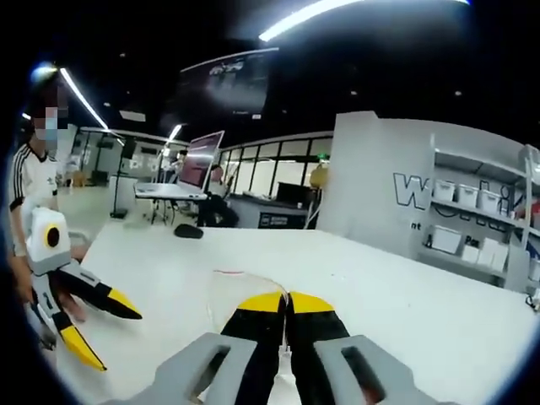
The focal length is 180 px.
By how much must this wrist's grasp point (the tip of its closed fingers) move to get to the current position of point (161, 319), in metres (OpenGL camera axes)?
(-0.173, -0.093, -0.041)

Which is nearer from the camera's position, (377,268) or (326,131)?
(377,268)

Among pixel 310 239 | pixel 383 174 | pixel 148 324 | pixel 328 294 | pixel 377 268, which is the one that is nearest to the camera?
pixel 148 324

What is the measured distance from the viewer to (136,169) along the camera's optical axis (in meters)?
3.662

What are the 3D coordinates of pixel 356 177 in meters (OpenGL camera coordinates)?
(1.170, 0.511, -2.558)

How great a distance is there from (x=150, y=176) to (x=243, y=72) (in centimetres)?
492.8

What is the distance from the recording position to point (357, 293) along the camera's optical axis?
0.363m

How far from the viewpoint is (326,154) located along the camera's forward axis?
3558mm

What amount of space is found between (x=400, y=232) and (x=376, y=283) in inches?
86.67

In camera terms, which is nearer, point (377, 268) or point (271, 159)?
point (377, 268)

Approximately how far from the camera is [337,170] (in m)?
2.739

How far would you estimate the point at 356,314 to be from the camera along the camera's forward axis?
27.6 centimetres

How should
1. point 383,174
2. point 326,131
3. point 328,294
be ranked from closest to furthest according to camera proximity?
point 328,294
point 383,174
point 326,131

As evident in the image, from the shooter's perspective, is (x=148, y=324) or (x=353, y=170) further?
(x=353, y=170)

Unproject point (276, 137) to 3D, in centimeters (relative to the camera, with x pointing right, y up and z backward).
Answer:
(-11.5, 192.4, -445.9)

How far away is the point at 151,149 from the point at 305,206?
4.539m

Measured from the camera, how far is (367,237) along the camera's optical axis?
242.4 cm

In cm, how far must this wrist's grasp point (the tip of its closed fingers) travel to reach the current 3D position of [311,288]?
27.3

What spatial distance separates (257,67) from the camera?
510 mm

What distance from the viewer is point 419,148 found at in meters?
1.902

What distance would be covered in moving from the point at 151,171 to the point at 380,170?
5393mm

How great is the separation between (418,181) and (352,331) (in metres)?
2.583

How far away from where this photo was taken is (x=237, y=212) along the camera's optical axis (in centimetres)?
257.5

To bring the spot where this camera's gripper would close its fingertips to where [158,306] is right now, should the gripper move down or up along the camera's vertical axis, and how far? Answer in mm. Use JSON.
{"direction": "down", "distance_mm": 86}

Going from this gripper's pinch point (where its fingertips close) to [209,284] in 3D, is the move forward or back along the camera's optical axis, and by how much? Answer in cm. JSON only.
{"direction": "forward", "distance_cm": 16.8}

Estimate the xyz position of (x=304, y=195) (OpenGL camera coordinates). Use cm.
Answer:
(37.8, 24.7, -285.5)

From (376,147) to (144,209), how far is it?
4531mm
